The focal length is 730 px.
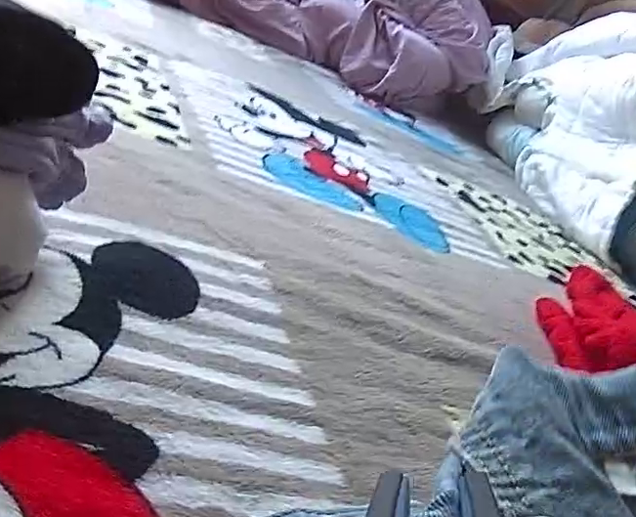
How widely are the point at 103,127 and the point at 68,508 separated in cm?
19.3

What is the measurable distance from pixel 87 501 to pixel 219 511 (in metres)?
0.047

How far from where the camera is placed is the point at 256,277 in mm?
405

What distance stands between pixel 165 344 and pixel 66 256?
0.230 feet

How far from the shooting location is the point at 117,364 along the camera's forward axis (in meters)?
0.278

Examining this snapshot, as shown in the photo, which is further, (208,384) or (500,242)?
(500,242)

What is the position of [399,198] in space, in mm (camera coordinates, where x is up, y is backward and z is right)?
(60, -725, 80)

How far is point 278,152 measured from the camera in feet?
2.204

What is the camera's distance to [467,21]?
4.682 ft

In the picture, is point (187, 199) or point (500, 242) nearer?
point (187, 199)

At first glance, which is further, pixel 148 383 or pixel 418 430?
pixel 418 430

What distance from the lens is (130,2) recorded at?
1.030 metres

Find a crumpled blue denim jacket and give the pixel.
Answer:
(635,464)

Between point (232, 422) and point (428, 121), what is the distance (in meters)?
1.136

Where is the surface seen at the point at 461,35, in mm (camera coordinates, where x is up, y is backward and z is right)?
(458, -1417, 280)

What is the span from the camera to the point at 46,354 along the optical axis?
0.263 meters

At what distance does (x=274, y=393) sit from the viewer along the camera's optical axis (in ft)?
1.031

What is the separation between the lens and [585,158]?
1080 millimetres
